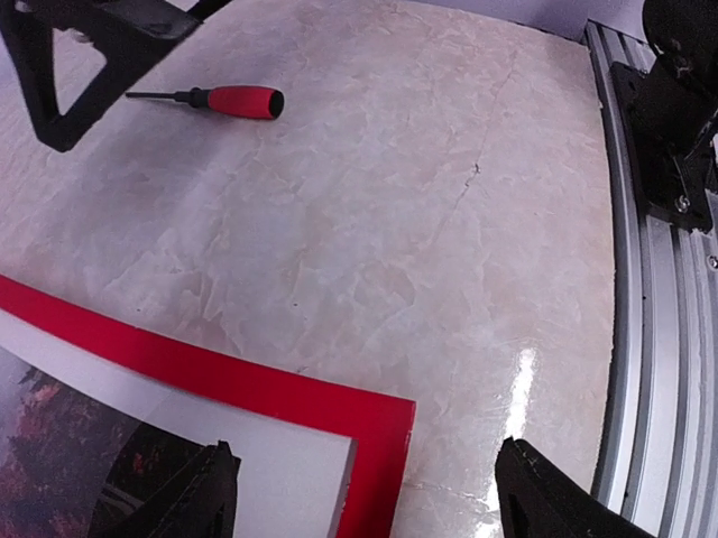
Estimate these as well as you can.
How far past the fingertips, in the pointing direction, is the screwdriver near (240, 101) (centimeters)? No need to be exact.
about 21 centimeters
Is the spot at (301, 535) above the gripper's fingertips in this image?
no
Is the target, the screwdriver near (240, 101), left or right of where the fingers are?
left
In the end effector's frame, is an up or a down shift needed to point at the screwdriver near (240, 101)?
up
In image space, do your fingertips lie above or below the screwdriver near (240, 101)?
below
